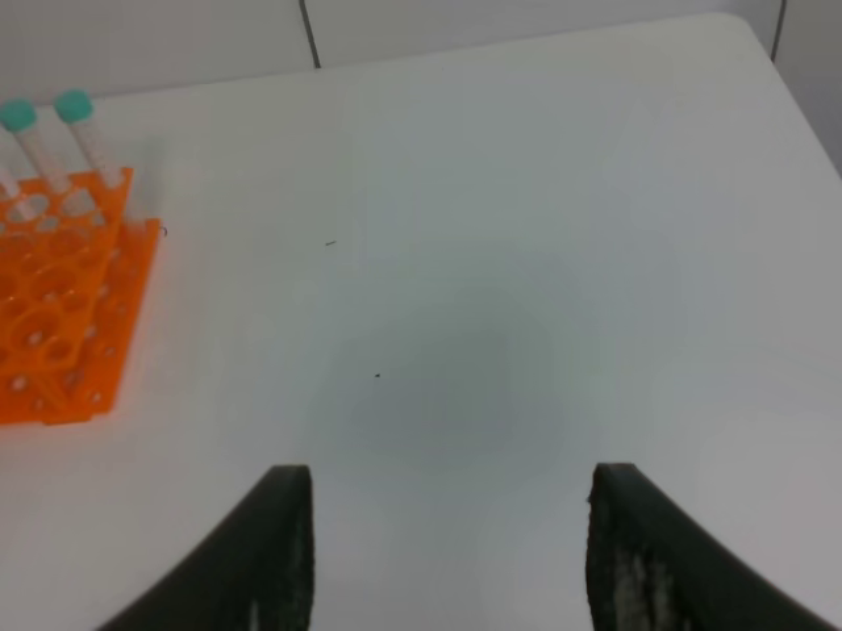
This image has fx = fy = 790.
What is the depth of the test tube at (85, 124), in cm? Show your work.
True span ≈ 6.7 cm
Edge pixels: (64, 92), (122, 182)
Span in pixels = √((122 − 64)² + (182 − 92)²) = 107 px
Distance = focal length × true span / span in pixels = 790 × 6.7 / 107 = 49.5 cm
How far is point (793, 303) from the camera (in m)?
0.46
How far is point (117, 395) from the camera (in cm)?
47.7
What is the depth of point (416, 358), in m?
0.47
